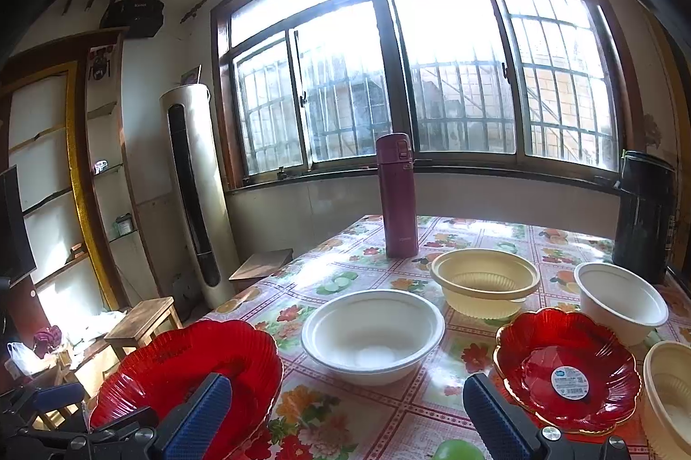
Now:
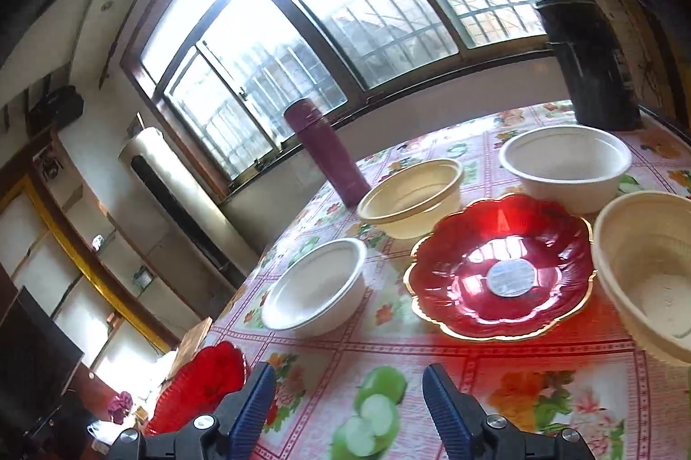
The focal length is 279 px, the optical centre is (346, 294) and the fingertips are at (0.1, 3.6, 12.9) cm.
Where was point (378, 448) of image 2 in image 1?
out of view
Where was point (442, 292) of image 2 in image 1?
[518, 380]
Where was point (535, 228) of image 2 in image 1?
[593, 346]
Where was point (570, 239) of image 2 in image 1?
[620, 363]
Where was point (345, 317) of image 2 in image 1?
[403, 376]
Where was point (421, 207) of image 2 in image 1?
[505, 295]
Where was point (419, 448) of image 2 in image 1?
out of view
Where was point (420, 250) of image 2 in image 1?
[502, 335]
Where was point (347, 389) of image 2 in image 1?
[414, 455]
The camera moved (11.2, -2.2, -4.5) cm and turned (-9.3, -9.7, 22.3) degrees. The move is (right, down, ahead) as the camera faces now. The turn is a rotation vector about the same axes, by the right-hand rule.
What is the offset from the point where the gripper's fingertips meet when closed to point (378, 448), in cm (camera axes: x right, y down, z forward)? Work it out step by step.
Same point in image 1: out of view, so can't triangulate
Depth ≈ 16.2 cm
Right of the camera ≈ 2.1 cm
Down from the camera ≈ 10.1 cm
Offset = (right, down, depth) - fingertips = (2.1, 10.1, 16.2) - (0.1, 3.6, 12.9) = (2.0, 6.5, 3.3) cm
Between the fingers? no
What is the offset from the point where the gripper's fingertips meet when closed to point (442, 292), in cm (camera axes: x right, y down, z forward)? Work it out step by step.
Same point in image 1: (518, 380)
Lens distortion: too large to triangulate
Depth ≈ 21.6 cm
Right of the camera ≈ 7.8 cm
Down from the camera ≈ -0.2 cm
Offset = (right, down, depth) - fingertips = (7.8, -0.2, 21.6) - (0.1, 3.6, 12.9) = (7.7, -3.8, 8.7) cm
Between the fingers? no
